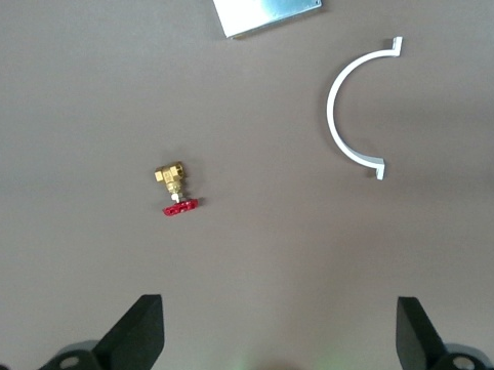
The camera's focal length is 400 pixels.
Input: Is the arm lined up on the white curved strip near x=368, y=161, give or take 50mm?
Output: No.
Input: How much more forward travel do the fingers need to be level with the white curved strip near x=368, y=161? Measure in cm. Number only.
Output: 41.3
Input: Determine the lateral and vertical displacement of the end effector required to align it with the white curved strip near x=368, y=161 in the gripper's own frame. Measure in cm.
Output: right 10.1 / up 3.6
